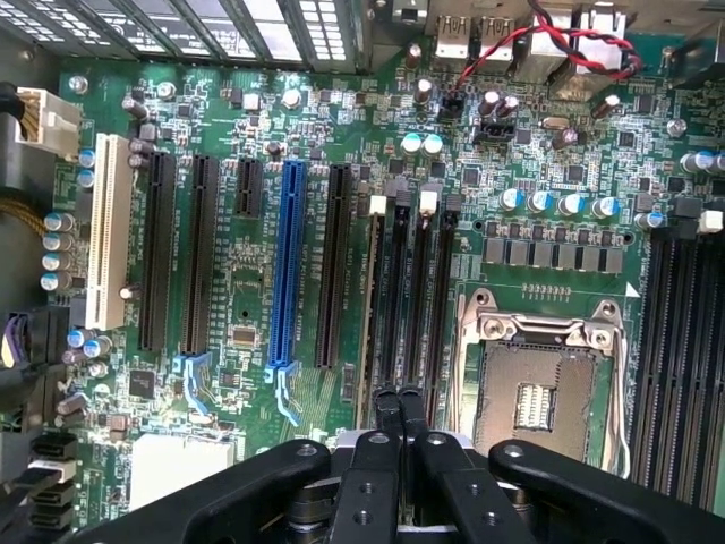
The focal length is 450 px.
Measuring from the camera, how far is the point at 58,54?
204 mm

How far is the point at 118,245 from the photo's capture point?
0.200 m

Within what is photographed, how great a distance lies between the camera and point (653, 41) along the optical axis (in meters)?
0.184

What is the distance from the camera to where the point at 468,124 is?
198 millimetres

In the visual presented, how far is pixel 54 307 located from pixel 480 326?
0.195 meters

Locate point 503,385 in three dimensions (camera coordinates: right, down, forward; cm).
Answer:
(6.4, 4.9, 20.0)

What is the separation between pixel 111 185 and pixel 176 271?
0.150ft

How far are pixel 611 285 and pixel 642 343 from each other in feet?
0.098

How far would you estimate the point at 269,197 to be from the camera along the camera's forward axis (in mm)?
204

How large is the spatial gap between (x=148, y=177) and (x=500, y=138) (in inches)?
6.08

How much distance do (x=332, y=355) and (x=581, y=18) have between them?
0.544ft

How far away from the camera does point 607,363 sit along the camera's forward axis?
199 mm

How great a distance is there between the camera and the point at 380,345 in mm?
201

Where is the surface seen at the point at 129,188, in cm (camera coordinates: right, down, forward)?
(-10.6, -4.0, 20.3)

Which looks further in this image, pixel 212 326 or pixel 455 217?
pixel 212 326

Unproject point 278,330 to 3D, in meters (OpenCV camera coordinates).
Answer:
(-0.037, 0.023, 0.195)

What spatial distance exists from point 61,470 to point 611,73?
0.953 feet

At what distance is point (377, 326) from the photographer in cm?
20.1

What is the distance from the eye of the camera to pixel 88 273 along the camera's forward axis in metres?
0.193
